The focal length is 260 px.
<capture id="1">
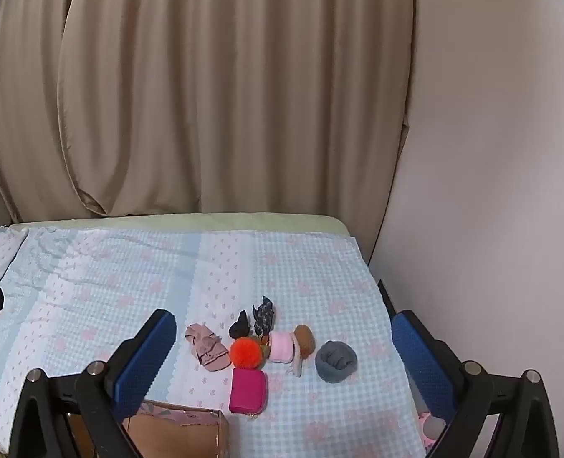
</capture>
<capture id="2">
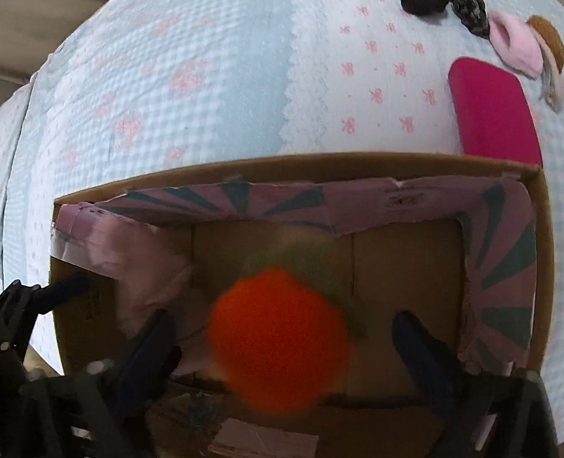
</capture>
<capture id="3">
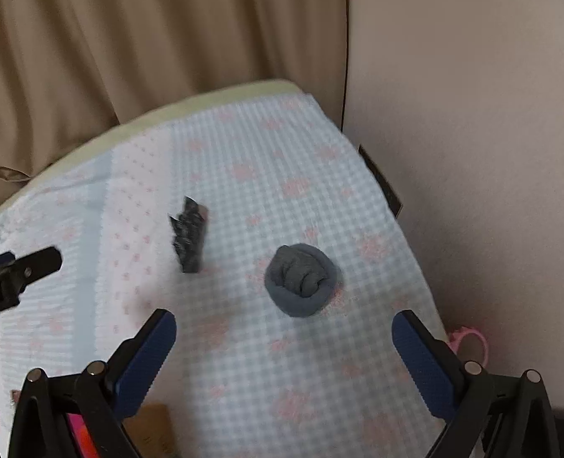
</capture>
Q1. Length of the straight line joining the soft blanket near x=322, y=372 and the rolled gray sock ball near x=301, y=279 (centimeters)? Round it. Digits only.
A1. 13

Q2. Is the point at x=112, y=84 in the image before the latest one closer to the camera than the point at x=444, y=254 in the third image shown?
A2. yes

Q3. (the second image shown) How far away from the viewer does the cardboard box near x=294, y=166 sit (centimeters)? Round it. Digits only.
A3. 9

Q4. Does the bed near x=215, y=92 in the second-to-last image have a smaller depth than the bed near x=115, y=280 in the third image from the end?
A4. yes

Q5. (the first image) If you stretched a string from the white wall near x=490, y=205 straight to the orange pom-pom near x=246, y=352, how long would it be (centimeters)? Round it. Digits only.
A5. 63

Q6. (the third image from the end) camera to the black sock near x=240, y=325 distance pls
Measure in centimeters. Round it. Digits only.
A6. 58

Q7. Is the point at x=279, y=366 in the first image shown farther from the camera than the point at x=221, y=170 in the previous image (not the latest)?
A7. yes

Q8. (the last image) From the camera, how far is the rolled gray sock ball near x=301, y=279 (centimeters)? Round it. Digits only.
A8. 29

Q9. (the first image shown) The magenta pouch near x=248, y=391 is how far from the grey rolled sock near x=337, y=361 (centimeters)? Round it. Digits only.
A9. 20

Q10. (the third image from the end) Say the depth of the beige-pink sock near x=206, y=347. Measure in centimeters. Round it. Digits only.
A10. 54

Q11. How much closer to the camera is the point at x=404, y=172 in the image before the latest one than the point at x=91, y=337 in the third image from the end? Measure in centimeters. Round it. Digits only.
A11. 42

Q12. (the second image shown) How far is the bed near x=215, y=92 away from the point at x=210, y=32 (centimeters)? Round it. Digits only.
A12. 11

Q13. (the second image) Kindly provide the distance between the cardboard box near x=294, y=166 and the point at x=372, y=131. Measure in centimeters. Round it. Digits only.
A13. 12

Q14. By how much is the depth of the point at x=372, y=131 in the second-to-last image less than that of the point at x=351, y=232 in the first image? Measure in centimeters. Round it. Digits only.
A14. 87

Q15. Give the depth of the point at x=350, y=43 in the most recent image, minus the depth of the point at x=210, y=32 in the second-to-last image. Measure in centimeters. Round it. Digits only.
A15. 31

